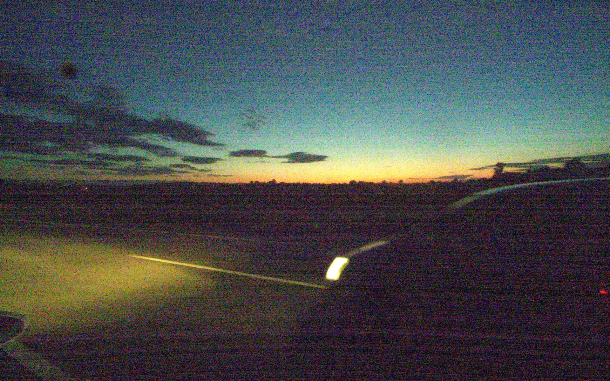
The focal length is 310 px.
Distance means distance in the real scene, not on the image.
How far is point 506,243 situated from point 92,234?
14.9 metres

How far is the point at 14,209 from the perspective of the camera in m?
35.8

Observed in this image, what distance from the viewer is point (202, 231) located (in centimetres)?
1375

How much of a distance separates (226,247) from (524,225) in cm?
822

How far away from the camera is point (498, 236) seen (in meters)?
2.49

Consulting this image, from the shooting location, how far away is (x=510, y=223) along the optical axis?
111 inches

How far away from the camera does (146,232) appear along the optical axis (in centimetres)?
1367

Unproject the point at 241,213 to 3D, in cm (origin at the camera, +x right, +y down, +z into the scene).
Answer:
(-363, 93, 1765)

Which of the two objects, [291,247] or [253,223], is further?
[253,223]

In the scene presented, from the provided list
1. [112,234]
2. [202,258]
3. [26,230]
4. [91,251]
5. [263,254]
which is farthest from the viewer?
[26,230]

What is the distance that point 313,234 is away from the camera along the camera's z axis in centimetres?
1243

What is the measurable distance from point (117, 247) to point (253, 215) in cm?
758

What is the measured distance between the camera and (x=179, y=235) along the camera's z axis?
12336 millimetres

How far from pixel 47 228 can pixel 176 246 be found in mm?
10452

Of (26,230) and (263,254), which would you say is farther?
(26,230)

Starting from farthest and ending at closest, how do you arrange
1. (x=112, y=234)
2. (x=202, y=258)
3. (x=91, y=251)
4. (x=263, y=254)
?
1. (x=112, y=234)
2. (x=91, y=251)
3. (x=263, y=254)
4. (x=202, y=258)

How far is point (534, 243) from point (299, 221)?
44.1 feet

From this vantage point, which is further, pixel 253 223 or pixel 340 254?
pixel 253 223

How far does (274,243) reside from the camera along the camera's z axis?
10183 mm

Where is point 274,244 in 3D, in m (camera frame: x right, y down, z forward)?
(-0.99, 1.49, 9.99)

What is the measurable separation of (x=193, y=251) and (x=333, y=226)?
7078 mm

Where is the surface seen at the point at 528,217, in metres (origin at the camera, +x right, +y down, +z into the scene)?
(1.78, 0.16, 2.48)

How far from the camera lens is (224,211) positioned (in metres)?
18.2
